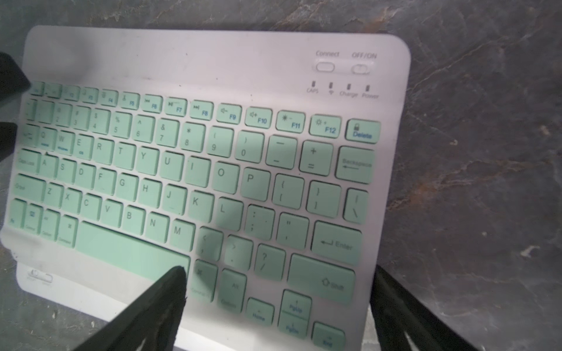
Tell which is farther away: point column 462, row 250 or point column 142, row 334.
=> point column 462, row 250
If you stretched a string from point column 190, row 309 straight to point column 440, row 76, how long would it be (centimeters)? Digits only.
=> 17.8
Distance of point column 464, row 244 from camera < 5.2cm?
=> no
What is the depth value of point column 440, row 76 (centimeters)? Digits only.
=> 10.5
